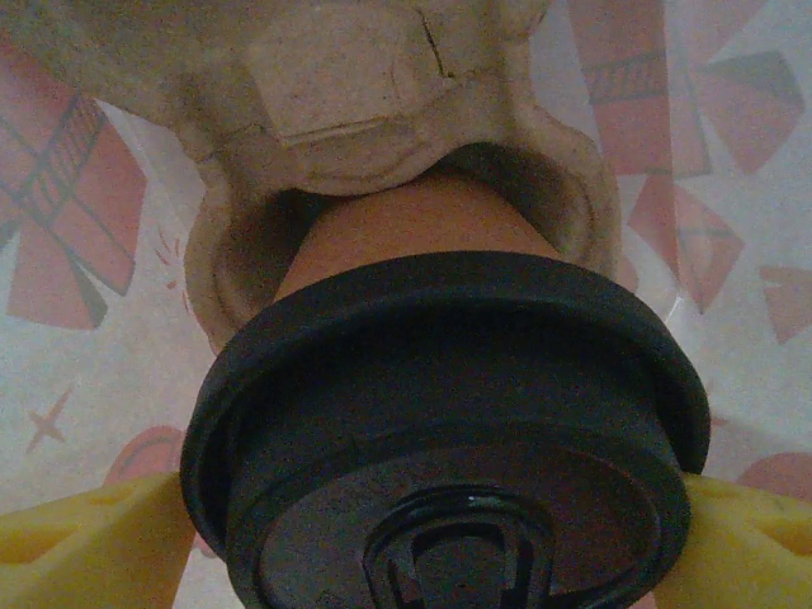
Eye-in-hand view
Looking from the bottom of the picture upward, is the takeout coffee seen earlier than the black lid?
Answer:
no
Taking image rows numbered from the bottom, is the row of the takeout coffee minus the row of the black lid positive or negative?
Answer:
positive
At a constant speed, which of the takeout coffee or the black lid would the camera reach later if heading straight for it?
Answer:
the takeout coffee
